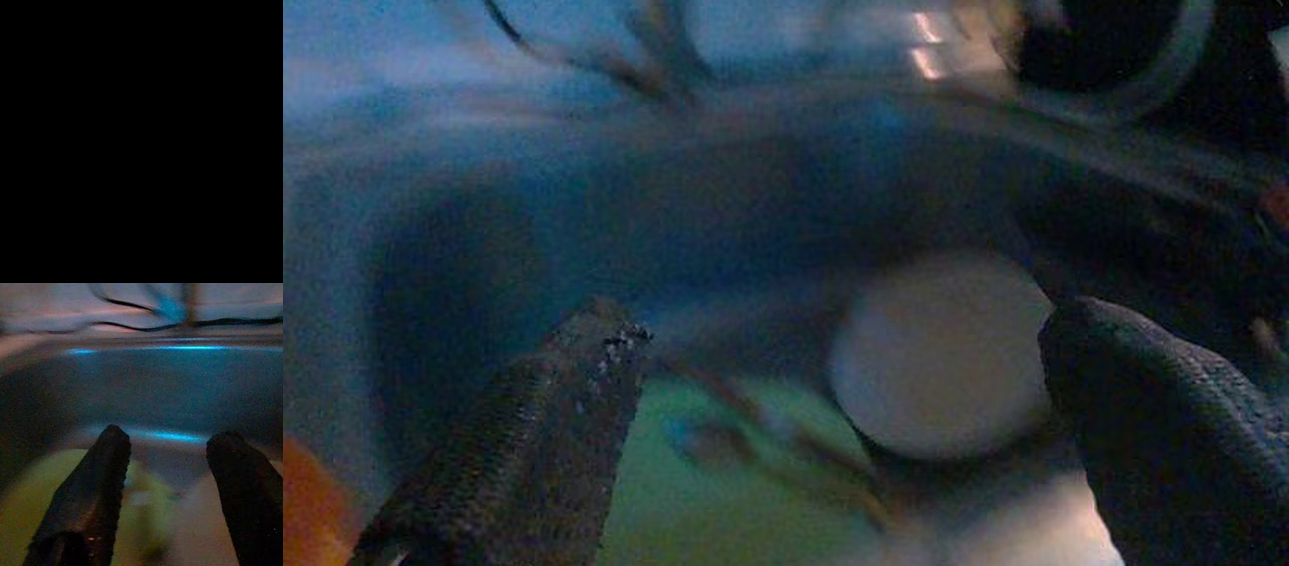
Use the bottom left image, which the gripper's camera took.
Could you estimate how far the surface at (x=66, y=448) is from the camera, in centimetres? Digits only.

42.9

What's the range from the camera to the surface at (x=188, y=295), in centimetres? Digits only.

35.0

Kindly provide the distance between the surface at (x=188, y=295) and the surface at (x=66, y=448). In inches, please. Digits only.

12.8

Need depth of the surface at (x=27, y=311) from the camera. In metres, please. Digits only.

0.506

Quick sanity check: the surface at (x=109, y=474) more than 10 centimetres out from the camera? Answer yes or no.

no

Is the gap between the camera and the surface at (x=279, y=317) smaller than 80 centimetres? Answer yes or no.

yes

